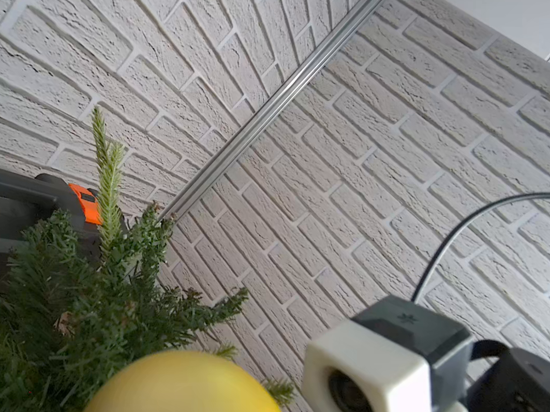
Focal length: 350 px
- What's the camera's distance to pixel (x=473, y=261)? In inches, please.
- 30.7 inches.
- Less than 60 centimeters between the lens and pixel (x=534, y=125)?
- No.
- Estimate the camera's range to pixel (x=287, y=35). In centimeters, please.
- 76.8 centimeters.
